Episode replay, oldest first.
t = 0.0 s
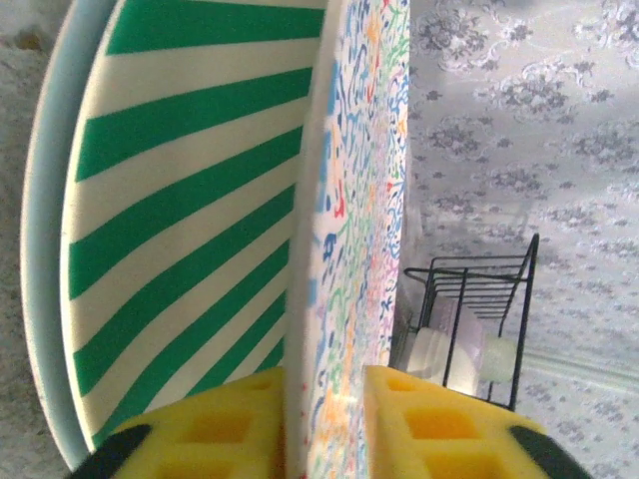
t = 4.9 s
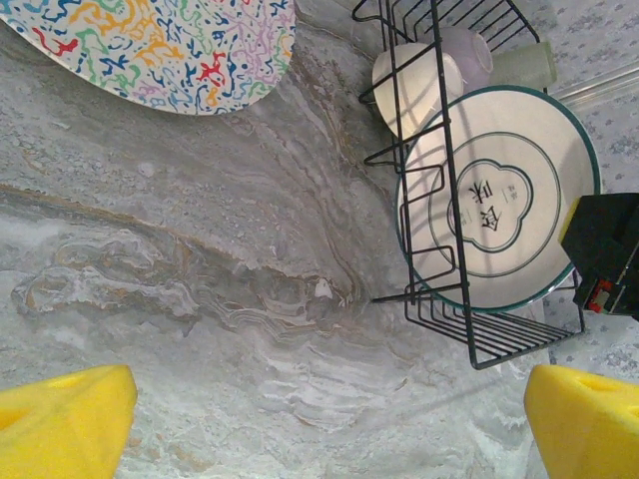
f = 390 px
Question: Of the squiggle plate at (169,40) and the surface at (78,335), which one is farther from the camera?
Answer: squiggle plate at (169,40)

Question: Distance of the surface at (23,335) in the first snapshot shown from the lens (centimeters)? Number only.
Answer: 7.8

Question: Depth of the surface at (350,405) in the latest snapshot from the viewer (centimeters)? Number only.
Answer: 36.0

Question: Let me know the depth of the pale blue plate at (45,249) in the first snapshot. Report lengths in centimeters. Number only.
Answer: 7.2

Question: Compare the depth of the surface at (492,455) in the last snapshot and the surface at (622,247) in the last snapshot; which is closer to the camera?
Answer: surface at (622,247) in the last snapshot

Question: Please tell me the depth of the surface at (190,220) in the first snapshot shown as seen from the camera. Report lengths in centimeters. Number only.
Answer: 10.5

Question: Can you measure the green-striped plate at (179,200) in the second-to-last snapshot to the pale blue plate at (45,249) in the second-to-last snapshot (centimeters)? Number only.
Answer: 3.4

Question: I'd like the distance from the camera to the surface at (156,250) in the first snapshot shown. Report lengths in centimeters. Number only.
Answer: 9.6

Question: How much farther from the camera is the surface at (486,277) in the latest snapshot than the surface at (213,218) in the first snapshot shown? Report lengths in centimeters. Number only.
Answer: 25.3

